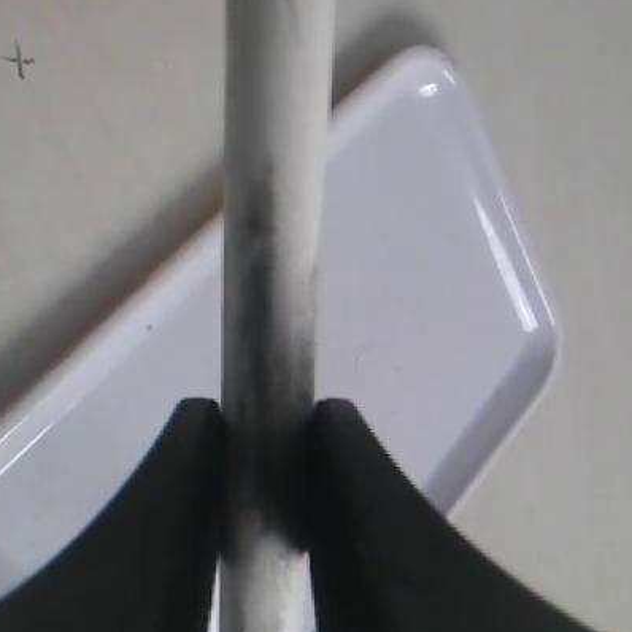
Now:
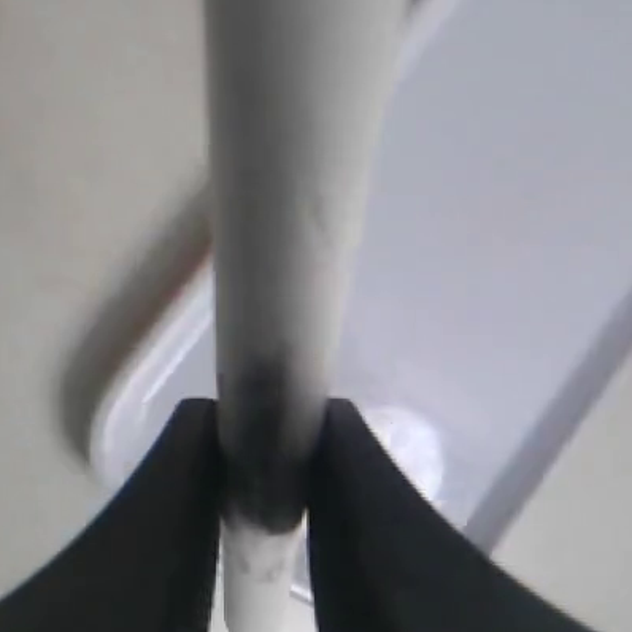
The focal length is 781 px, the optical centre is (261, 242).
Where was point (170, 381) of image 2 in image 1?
[15, 472]
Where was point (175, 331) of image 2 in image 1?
[31, 420]
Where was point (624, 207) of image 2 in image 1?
[441, 374]
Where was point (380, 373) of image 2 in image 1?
hidden
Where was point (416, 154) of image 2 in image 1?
hidden
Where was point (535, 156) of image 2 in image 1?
[372, 314]
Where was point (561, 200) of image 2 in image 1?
[390, 358]
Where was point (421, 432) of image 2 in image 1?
hidden
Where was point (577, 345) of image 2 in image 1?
hidden
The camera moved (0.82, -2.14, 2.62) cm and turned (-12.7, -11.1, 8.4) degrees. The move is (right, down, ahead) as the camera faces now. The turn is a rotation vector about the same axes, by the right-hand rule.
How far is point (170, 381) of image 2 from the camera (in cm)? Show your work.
Same point in image 1: (15, 472)
Lens distortion: small
With the camera's turn undone = (15, 472) rotated by (12.7, 11.1, -8.4) degrees = (201, 308)
Shift in y = 308 - 381 = -73 px
Pixels from centre = 308 - 242 = 66 px
Depth = (focal length × move down - pixels from centre × move ahead) / shift = (781 × (-2.14) - 66 × 2.62) / (-73) = (-1671.34 - 172.92) / (-73) = -1844.26 / (-73) = 25.3 cm
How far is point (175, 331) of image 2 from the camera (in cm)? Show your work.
Same point in image 1: (31, 420)
Lens distortion: small
With the camera's turn undone = (31, 420) rotated by (12.7, 11.1, -8.4) degrees = (207, 260)
Shift in y = 260 - 331 = -71 px
Pixels from centre = 260 - 242 = 18 px
Depth = (focal length × move down - pixels from centre × move ahead) / shift = (781 × (-2.14) - 18 × 2.62) / (-71) = (-1671.34 - 47.16) / (-71) = -1718.5 / (-71) = 24.2 cm
